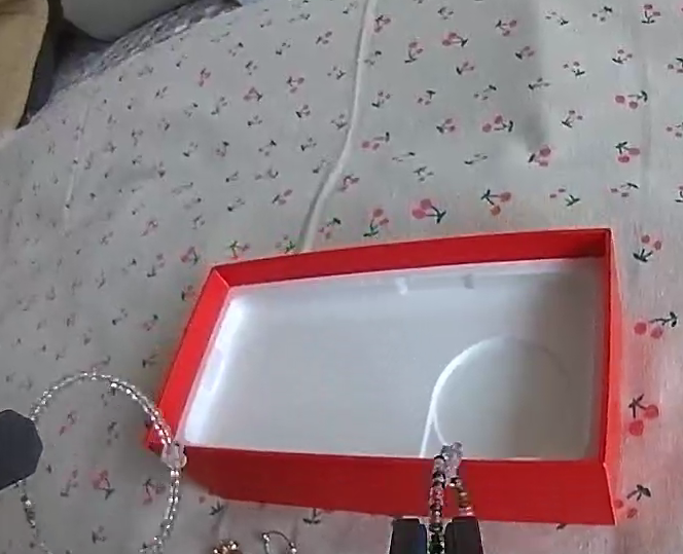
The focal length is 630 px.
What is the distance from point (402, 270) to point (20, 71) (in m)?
0.765

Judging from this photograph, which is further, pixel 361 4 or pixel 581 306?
pixel 361 4

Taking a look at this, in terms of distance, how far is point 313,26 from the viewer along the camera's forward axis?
1.509 feet

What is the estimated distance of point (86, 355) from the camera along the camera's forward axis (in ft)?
1.263

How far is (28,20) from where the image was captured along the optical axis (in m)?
0.776

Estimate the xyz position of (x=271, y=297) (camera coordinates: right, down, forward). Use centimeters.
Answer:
(-3.2, 0.9, 28.3)

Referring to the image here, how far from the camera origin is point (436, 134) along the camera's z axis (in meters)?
0.363

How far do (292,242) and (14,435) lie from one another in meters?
0.222

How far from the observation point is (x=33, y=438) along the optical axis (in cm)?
15.5

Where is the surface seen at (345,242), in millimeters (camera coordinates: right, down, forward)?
(2, -18, 334)

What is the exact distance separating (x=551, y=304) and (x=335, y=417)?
0.091 m

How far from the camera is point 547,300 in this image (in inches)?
8.75

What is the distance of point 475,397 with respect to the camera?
21.6 centimetres

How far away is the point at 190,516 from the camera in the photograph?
0.271 meters

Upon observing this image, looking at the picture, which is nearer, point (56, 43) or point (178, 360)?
point (178, 360)

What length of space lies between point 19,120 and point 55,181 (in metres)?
0.281

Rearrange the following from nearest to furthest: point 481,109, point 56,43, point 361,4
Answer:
point 481,109
point 361,4
point 56,43
